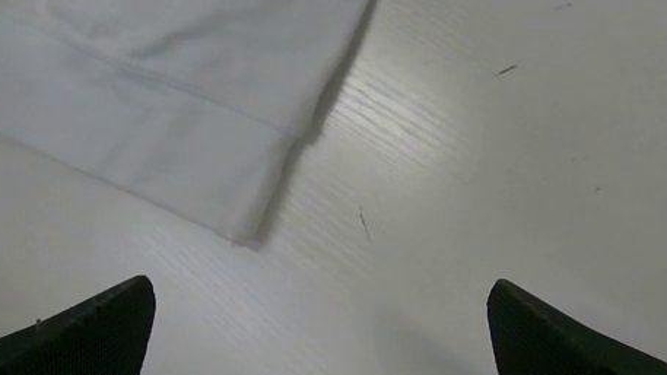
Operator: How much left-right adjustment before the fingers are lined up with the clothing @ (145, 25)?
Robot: 10.4 cm to the left
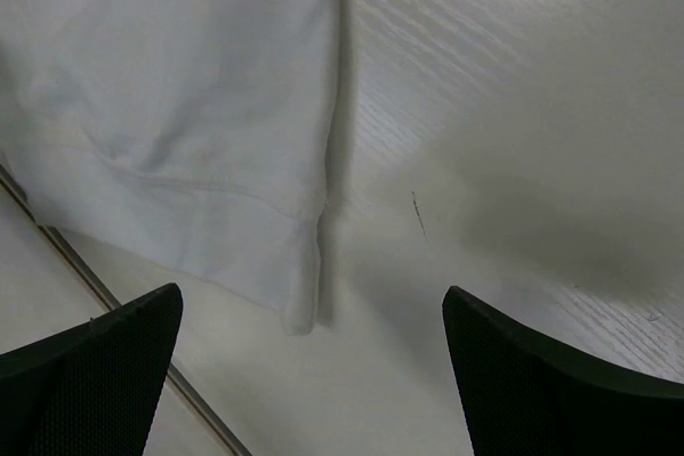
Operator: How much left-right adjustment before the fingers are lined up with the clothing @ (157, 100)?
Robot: 8.4 cm to the left
